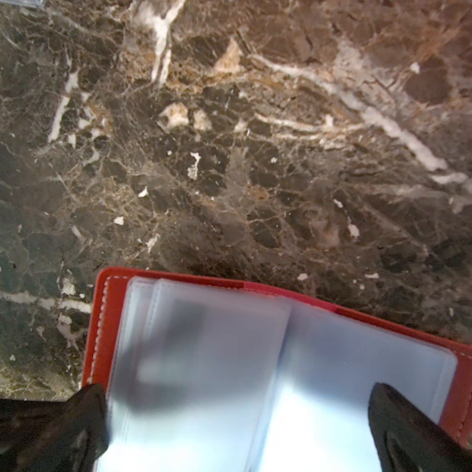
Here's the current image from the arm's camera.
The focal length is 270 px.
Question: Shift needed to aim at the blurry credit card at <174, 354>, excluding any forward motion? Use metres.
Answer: Left by 0.023 metres, then up by 0.008 metres

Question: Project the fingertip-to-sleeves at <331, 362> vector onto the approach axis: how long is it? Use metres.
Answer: 0.016 metres

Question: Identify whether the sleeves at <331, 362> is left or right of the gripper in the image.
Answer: Right

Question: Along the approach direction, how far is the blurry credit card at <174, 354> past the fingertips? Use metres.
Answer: 0.011 metres

